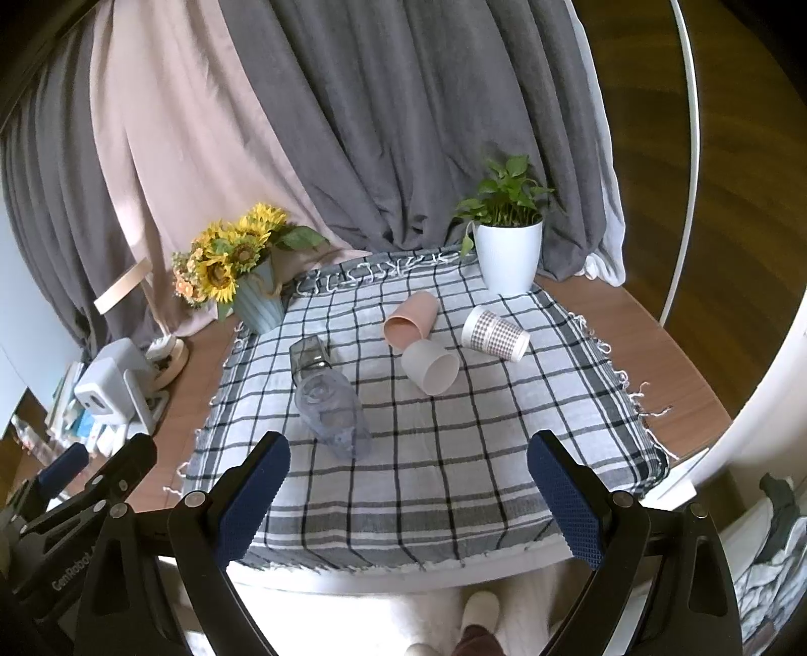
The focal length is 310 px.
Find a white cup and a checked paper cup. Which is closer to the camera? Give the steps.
White cup: pixel (429, 365), depth ≈ 41.5 cm
Checked paper cup: pixel (485, 333), depth ≈ 45.8 cm
Depths: 41.5 < 45.8
Answer: white cup
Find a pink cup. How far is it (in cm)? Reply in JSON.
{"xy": [413, 320], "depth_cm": 49.2}
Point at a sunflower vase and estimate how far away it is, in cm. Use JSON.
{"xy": [256, 304], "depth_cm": 61.3}
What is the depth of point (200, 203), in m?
0.555
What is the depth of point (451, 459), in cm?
37.0
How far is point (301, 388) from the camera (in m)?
0.341
